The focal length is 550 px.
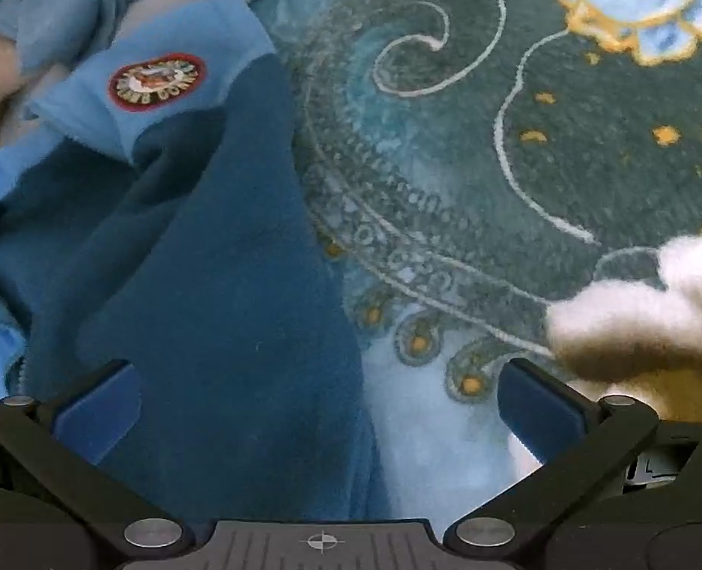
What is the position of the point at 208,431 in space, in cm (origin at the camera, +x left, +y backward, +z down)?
(5.9, -22.4, 6.2)

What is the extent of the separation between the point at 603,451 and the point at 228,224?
19.1 centimetres

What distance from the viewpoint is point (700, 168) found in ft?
0.583

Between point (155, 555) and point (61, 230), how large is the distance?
12.51 inches

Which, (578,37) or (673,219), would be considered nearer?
(673,219)

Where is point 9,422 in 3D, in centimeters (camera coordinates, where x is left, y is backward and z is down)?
(5.3, -7.4, 2.3)

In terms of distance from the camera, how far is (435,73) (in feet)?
0.823

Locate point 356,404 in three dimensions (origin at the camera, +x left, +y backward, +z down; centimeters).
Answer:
(-0.2, -20.7, 4.5)

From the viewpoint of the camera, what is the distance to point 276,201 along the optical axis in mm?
237

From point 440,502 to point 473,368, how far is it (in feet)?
0.177

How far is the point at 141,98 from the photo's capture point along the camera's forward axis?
0.286 meters

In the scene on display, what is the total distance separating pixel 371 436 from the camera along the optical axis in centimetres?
21.3

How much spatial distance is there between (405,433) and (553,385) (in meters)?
0.112

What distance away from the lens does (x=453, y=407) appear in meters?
0.213

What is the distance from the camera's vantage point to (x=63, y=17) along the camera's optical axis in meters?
0.325

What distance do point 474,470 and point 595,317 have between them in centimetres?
7.2

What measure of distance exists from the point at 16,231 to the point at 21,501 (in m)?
0.328

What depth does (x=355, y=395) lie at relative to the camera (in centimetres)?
20.8

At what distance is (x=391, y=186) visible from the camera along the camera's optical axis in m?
0.251

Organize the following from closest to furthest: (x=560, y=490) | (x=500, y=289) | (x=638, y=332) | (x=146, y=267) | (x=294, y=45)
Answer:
(x=560, y=490), (x=638, y=332), (x=500, y=289), (x=146, y=267), (x=294, y=45)

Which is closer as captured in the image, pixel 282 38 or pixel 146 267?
pixel 146 267

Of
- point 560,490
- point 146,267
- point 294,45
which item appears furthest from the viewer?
point 294,45

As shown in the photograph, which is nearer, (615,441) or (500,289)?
(615,441)
